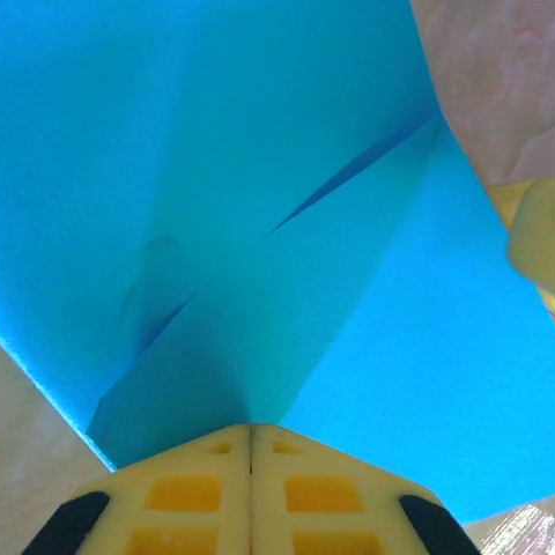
Q1. how much to nudge the hand left or right for the blue sheet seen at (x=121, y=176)
A1. left by 0.020 m

Q2. In the image seen by the wrist camera, must the arm shift upward or downward to aim at the blue sheet?
Options: up | down
A2. up

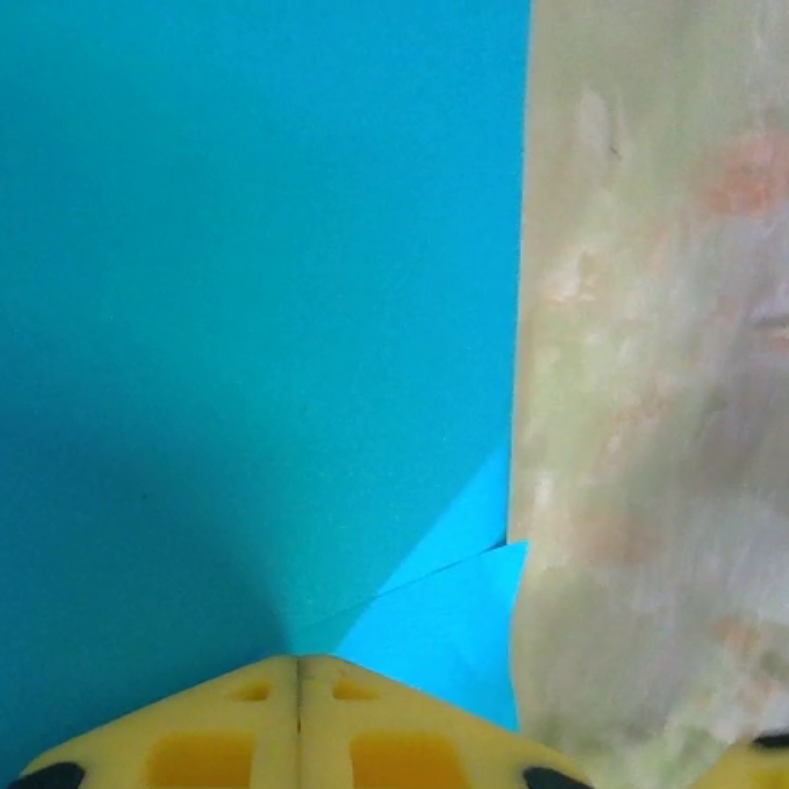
Q3. how much to nudge the hand left or right for the blue paper seen at (x=118, y=296)
A3. left by 0.018 m

Q4. In the image seen by the wrist camera, must the arm shift upward or downward to aim at the blue paper seen at (x=118, y=296)?
Options: down | up
A4. up

